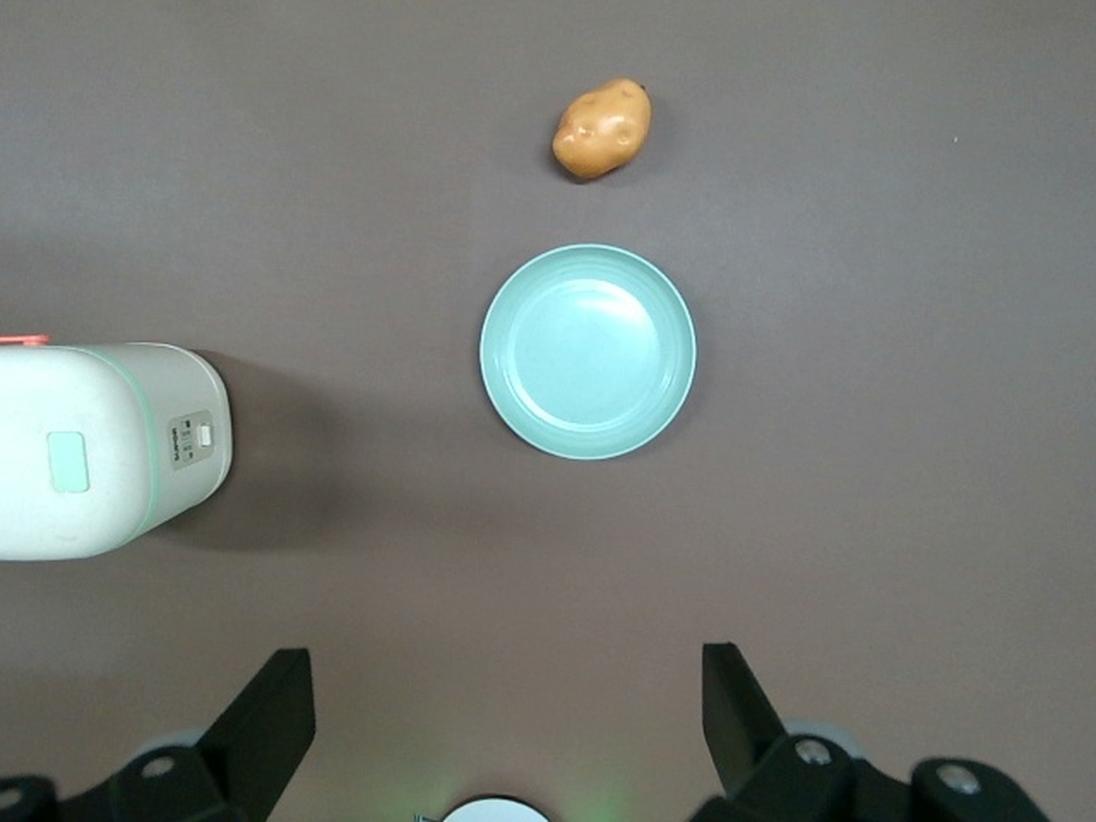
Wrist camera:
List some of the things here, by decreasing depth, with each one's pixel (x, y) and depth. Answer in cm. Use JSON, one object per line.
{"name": "light blue plate", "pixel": [588, 351], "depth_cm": 62.2}
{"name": "brown potato", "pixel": [601, 131], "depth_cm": 55.2}
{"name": "white rice cooker", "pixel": [101, 446], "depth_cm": 47.4}

